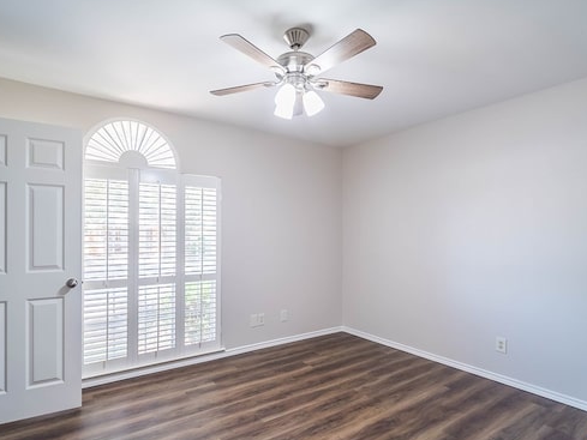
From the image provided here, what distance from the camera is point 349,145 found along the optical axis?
4.54 m

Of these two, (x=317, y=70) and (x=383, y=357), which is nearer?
(x=317, y=70)

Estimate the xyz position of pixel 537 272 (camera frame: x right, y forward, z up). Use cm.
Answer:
(200, 290, -44)

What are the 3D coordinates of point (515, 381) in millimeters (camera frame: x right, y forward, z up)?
(1892, 2963, -1392)

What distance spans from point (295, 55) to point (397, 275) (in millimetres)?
2728

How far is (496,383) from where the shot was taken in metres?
3.03

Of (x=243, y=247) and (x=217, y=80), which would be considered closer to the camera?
(x=217, y=80)

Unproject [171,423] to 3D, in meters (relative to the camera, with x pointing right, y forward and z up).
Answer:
(-0.85, 2.23, -1.41)

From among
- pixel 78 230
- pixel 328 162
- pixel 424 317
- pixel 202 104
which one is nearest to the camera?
pixel 78 230

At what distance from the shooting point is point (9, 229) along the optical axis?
221 centimetres

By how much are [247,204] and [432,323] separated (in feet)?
7.65

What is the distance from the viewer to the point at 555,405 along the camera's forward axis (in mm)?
2660

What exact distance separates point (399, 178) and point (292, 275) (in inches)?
66.3

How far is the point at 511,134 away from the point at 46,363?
13.6ft

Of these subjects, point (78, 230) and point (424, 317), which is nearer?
point (78, 230)

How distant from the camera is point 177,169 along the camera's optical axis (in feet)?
10.7

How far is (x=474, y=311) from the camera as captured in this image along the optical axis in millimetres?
3260

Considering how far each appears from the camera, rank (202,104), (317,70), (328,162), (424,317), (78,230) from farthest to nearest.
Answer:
(328,162)
(424,317)
(202,104)
(78,230)
(317,70)

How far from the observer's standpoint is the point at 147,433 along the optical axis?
2.11 meters

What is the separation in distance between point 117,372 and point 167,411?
0.77 m

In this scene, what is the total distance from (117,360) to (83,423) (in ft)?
2.33

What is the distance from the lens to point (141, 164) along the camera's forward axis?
305 cm

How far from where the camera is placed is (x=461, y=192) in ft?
11.2
